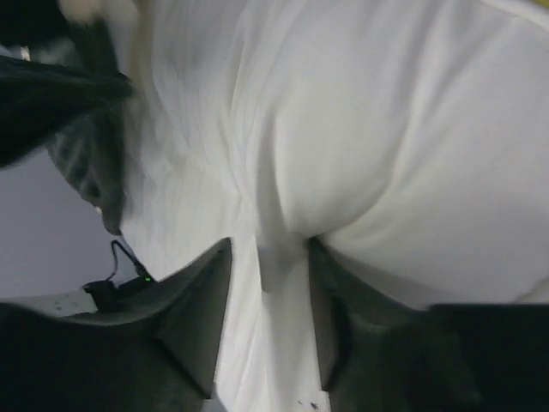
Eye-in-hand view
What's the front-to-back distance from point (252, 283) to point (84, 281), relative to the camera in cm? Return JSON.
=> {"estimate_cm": 69.3}
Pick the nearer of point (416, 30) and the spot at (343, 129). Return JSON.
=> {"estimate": "point (416, 30)"}
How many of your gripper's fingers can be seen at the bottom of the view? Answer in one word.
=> Two
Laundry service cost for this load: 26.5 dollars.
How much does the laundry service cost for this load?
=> The laundry service costs 26.5 dollars for this load.
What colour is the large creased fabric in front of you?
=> The large creased fabric is white.
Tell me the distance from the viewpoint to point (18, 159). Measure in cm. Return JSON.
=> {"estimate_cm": 15.8}
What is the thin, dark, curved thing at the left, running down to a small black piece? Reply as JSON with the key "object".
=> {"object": "cable"}
